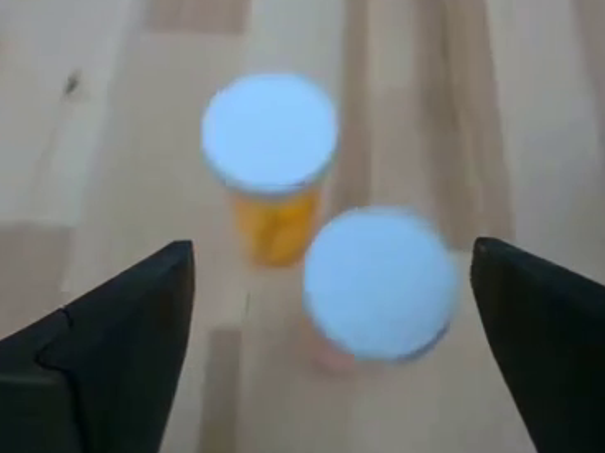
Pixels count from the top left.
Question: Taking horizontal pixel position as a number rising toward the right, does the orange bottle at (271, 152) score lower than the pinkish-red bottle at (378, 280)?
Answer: yes

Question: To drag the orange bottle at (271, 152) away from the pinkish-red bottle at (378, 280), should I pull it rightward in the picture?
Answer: no

